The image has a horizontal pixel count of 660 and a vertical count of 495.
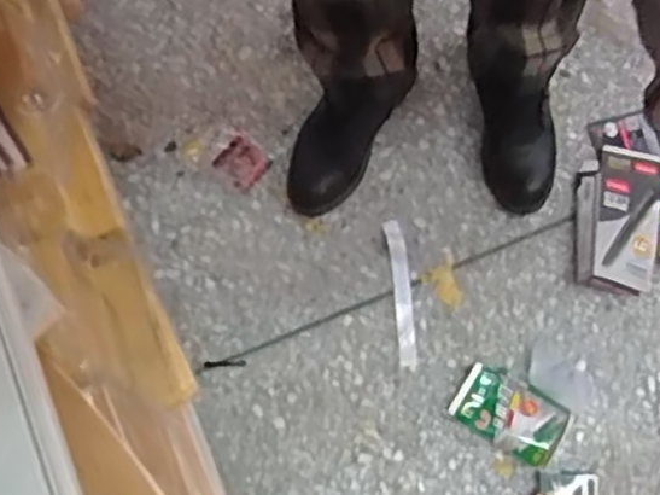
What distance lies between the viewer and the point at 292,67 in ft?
3.80

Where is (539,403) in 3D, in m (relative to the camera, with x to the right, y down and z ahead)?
(0.258, 0.192, 1.026)

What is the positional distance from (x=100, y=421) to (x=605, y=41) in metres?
0.84

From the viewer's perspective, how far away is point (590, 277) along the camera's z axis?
3.524ft

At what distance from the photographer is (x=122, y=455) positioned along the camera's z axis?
725 millimetres

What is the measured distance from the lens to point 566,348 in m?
1.07

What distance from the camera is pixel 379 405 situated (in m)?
1.05

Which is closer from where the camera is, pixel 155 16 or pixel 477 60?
pixel 477 60

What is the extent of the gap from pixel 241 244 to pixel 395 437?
317 mm

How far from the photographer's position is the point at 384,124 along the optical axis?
3.720 feet

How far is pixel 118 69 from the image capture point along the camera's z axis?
3.853 ft

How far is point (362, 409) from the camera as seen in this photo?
41.52 inches

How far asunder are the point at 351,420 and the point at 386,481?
0.278 ft

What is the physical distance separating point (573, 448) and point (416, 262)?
0.30 m

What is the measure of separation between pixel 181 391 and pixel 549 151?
56.9 cm

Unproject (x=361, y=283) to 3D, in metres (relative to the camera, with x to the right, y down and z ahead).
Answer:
(0.041, 0.046, 1.091)

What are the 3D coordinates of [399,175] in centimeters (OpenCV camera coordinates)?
(9.4, -9.6, 112.4)

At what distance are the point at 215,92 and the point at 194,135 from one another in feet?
0.23

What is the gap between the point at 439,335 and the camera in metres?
1.07

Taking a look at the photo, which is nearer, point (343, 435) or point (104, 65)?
point (343, 435)
